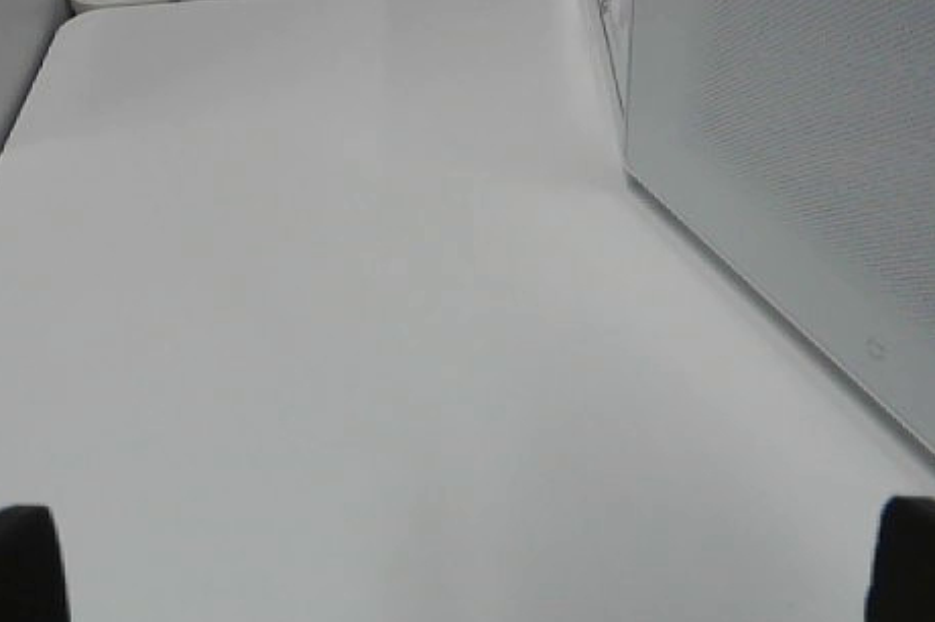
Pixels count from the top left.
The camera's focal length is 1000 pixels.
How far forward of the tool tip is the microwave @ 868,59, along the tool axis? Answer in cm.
24.6 cm.

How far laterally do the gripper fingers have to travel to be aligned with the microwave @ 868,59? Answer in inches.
Right by 5.5 in.

